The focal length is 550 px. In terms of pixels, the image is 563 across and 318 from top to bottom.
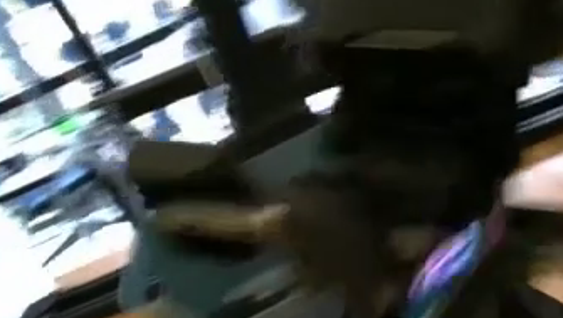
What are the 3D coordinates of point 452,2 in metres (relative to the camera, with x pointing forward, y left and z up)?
(0.118, -0.038, 0.034)

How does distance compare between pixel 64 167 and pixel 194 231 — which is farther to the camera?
pixel 64 167

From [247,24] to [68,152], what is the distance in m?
1.738

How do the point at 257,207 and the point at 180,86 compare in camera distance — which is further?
the point at 180,86

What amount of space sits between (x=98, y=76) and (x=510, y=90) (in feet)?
3.780

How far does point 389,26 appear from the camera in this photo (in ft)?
0.399

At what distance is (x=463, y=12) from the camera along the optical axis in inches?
4.57

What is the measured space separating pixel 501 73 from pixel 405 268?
57 millimetres

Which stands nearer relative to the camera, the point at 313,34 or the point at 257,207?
the point at 313,34

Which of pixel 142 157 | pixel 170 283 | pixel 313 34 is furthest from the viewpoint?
pixel 170 283

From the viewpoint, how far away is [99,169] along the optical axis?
7.363 feet

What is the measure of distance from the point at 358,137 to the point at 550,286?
30.2 centimetres

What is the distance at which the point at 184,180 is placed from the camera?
171 millimetres

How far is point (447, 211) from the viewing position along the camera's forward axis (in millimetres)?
150

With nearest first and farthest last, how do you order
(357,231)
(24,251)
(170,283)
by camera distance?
1. (357,231)
2. (170,283)
3. (24,251)

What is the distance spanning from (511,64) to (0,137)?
11.814ft

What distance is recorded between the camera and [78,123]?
235.2 centimetres

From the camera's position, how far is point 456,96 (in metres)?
0.143

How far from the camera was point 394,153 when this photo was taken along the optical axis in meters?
0.158

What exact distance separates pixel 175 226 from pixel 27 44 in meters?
3.320

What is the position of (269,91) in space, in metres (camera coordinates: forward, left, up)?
(0.561, 0.009, 0.066)

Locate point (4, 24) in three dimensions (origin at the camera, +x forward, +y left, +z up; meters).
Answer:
(3.155, 1.401, 0.681)

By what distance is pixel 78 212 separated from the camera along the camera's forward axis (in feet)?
9.863
